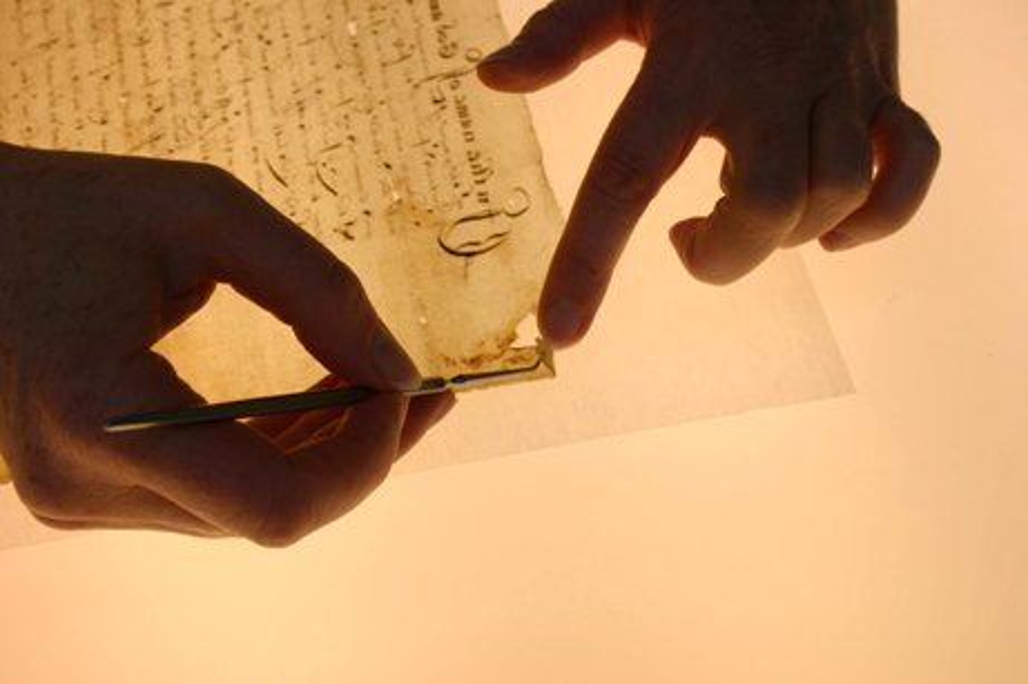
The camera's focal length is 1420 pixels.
Q1. What's the distance to the thin metal tool located at (299, 399) from the camera position? In millimeters, please.
A1. ~437 mm

